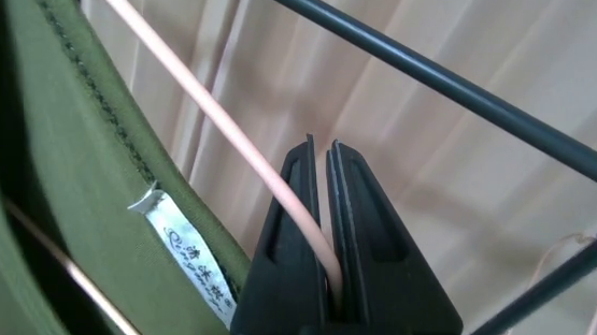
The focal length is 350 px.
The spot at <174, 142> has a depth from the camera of 802 millimetres.
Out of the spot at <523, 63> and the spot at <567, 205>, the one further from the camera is the spot at <567, 205>.
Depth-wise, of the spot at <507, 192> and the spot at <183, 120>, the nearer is the spot at <507, 192>.
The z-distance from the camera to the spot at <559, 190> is 540 millimetres.
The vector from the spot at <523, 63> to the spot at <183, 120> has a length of 625 millimetres.
